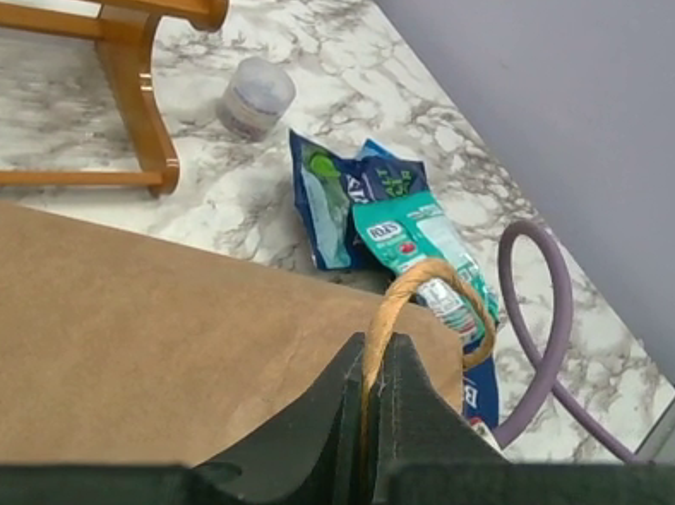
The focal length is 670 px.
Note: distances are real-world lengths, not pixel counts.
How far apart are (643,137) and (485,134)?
0.737ft

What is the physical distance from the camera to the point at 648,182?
2.643 feet

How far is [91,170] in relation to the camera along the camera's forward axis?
546 millimetres

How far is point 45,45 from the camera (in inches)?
23.46

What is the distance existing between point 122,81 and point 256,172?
137 mm

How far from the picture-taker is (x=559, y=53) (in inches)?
33.38

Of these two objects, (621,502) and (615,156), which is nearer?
(621,502)

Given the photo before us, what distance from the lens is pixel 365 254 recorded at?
1.958 feet

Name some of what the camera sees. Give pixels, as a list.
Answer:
- twisted loop handle (429, 297)

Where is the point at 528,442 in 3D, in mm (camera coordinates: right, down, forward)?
(181, 180, 617)

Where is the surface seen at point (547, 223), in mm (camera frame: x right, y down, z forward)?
(292, -41, 911)

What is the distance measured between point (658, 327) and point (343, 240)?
495 mm

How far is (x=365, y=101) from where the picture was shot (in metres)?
0.813

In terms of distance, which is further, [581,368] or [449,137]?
[449,137]

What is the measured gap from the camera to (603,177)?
2.765ft

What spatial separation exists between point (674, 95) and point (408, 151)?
0.324m

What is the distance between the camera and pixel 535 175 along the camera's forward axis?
0.907 m

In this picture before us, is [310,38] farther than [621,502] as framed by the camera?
Yes
